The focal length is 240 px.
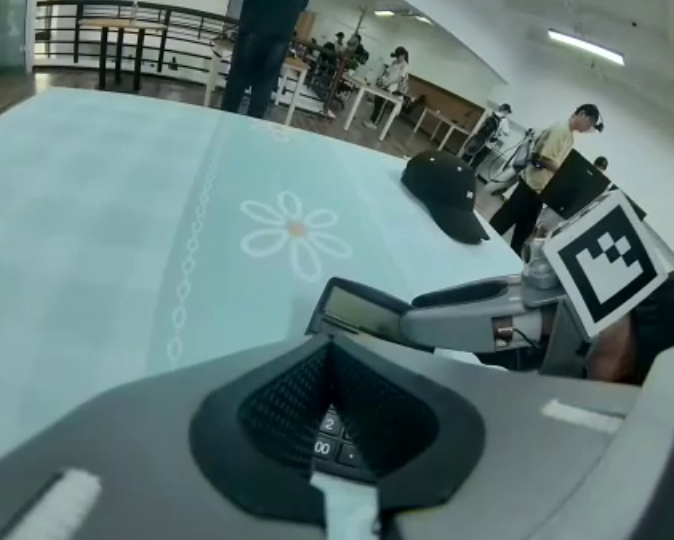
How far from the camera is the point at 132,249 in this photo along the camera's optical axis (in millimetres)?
187

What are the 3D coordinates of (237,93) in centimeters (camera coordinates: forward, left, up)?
(159.3, 85.4, 146.3)

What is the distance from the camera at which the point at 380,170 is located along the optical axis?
0.55 metres

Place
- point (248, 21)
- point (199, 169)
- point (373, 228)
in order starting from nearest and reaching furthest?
1. point (199, 169)
2. point (373, 228)
3. point (248, 21)

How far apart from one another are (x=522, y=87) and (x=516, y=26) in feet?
3.93

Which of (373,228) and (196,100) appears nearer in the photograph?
(373,228)

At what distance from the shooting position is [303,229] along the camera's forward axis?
0.30m

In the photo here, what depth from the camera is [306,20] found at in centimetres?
459.8

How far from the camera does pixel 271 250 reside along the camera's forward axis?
0.860ft

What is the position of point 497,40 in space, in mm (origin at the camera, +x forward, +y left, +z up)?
(2612, -2979, 3883)

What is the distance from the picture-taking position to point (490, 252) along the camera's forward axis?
0.49 metres

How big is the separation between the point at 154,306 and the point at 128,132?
0.33 meters

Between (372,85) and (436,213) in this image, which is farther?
(372,85)

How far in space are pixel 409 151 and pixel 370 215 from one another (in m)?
3.96

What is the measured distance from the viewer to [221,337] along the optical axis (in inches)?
7.29

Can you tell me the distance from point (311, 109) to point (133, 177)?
3.60 meters

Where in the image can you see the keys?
(328, 443)

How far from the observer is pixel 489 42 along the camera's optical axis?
8.659 ft
